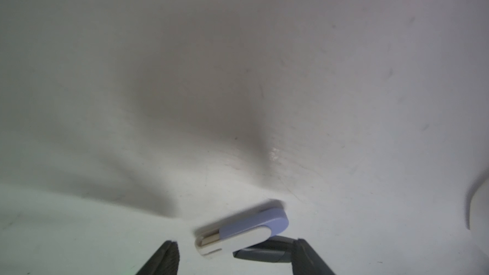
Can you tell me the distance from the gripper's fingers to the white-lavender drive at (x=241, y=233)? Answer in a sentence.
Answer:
Distance from the claw tips to the white-lavender drive at (x=241, y=233) is estimated at 1.8 cm.
